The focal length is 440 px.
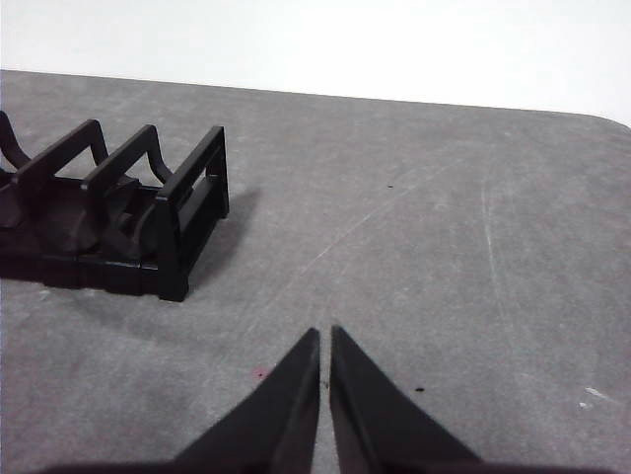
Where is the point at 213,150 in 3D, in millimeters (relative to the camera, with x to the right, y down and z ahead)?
(-82, -63, 331)

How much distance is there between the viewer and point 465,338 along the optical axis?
285 millimetres

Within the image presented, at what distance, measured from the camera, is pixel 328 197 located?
0.426 meters

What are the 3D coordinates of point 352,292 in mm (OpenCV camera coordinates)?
(21, 41, 315)

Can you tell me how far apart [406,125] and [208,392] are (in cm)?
47.4

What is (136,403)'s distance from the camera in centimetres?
23.0

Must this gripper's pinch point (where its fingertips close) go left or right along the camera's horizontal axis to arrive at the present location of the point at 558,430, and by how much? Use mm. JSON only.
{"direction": "right", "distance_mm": 123}

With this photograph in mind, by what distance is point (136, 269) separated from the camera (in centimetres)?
28.8

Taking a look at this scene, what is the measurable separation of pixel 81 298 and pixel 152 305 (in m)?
0.046

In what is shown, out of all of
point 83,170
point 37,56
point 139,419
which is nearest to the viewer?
point 139,419

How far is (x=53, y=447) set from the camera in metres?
0.208

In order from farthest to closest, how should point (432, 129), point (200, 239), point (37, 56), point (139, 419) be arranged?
1. point (37, 56)
2. point (432, 129)
3. point (200, 239)
4. point (139, 419)

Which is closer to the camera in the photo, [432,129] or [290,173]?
[290,173]

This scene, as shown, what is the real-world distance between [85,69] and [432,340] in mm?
680

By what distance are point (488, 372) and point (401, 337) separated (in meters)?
0.054

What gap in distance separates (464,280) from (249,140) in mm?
310

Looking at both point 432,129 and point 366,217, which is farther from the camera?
point 432,129

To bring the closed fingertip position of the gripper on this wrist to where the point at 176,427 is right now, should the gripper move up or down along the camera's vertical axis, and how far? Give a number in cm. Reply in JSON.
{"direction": "down", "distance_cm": 6.5}

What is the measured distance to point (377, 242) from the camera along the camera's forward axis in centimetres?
36.9

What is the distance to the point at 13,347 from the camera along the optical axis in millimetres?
254

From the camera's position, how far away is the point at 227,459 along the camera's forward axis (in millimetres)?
67

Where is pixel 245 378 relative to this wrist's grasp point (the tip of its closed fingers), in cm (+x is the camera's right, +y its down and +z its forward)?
(-4.4, 5.0, 12.5)

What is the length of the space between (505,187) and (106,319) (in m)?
0.393

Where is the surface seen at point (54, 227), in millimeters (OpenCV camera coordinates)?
(-178, -5, 297)

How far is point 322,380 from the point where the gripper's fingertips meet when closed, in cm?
13.5

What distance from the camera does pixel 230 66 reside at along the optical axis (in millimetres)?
678

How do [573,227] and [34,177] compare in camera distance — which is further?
[573,227]
